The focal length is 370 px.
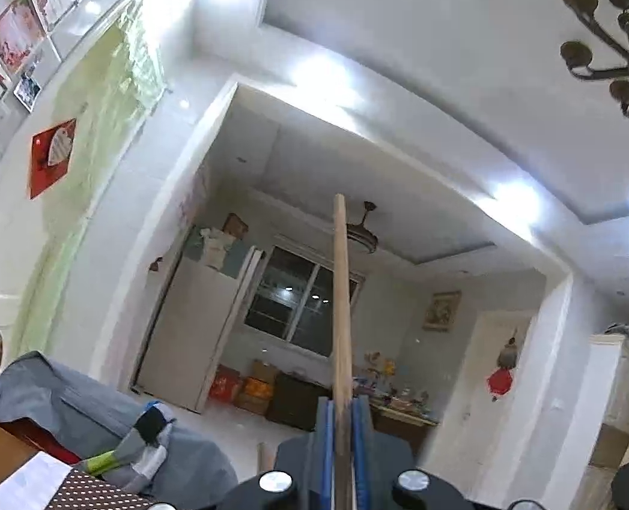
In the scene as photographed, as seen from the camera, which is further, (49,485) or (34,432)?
(34,432)

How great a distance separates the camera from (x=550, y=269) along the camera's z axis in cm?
281.1

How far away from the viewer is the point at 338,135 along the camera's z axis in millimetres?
2473

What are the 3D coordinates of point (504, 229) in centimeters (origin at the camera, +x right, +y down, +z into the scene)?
(148.9, -24.6, 266.0)

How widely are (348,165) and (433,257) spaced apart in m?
1.88

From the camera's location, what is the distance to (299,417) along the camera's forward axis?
4.19 metres

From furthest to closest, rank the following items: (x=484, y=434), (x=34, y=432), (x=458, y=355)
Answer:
(x=458, y=355) > (x=484, y=434) > (x=34, y=432)

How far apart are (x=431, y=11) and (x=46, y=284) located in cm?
243.5

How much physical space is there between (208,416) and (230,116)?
2770 mm

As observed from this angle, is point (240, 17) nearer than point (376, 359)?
Yes

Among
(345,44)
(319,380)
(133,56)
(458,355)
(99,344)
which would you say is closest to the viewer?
(133,56)

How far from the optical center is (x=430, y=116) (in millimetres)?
2137

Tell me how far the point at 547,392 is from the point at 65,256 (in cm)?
358.3

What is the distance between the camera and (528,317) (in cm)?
314.4

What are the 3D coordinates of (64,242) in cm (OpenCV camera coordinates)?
(-136.7, -12.8, 169.6)

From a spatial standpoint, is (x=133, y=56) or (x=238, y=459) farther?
(x=238, y=459)

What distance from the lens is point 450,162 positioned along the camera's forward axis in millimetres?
2465

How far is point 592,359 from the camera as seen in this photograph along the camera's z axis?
266.2 cm

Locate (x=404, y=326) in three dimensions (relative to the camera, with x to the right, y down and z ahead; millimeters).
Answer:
(1283, 1006, 5082)

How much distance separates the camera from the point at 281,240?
16.177 feet

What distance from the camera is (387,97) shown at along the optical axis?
2.14 metres

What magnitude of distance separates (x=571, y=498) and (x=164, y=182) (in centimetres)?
396.4

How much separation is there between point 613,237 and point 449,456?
2.71m
